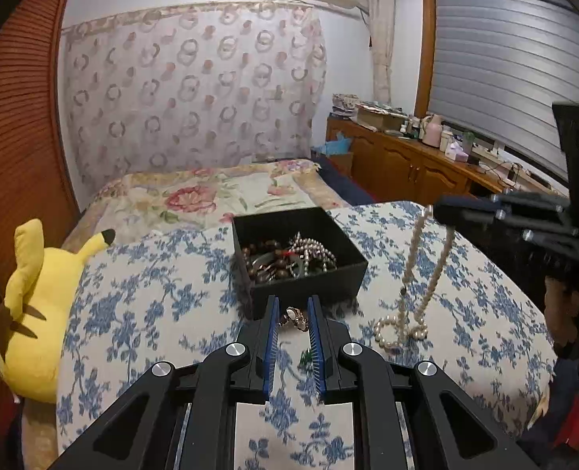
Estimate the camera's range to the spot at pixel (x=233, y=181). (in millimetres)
That's 1253mm.
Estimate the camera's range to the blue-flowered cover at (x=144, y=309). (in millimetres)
That's 242mm.
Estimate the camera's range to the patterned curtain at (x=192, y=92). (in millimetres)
That's 1601mm.
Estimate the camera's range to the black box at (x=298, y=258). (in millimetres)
That's 294mm.
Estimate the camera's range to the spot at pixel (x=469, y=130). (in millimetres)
That's 1306mm.
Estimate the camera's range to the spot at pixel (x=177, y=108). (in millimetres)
That's 1621mm.
